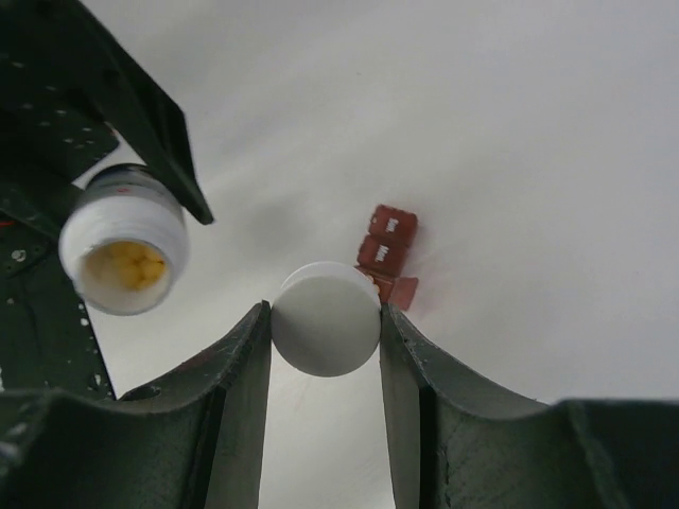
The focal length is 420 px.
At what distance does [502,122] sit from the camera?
0.386 m

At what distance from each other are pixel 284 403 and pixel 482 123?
0.317 m

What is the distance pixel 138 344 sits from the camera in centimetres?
42.4

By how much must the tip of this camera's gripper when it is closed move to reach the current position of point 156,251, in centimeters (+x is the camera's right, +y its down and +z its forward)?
(-6.9, -2.3, 1.6)

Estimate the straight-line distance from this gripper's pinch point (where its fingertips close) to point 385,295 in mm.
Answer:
211

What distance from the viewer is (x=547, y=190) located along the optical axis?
362 millimetres

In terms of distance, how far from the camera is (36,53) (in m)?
0.181

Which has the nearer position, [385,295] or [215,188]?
[385,295]

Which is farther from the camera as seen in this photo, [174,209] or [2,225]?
[2,225]

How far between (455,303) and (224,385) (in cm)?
30.6

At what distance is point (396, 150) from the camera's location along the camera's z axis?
1.330ft

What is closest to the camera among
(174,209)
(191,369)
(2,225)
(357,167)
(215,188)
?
(191,369)

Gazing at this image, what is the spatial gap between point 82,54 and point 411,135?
0.964 ft

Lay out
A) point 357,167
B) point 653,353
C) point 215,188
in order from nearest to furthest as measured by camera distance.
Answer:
point 653,353
point 357,167
point 215,188

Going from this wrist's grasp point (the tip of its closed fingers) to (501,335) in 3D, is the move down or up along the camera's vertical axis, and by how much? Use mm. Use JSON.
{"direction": "down", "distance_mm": 44}

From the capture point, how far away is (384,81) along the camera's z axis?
426 mm

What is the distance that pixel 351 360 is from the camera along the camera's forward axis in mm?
145

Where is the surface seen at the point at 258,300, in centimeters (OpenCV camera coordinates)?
(-7.9, 4.1, 40.3)

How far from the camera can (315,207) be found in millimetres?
412

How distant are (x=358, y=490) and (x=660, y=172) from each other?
36.6 cm

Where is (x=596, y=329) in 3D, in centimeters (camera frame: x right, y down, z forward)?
(20.6, 5.7, 32.9)

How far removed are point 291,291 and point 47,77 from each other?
0.163 meters

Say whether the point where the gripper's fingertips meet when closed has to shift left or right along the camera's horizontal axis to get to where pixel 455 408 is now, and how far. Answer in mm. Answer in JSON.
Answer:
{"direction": "right", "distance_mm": 21}

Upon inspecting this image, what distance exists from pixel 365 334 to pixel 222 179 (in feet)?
1.145

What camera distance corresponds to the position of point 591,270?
33.9 centimetres

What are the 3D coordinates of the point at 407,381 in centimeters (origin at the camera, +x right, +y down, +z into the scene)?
(1.5, 2.6, 8.8)

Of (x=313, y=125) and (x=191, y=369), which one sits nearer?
(x=191, y=369)
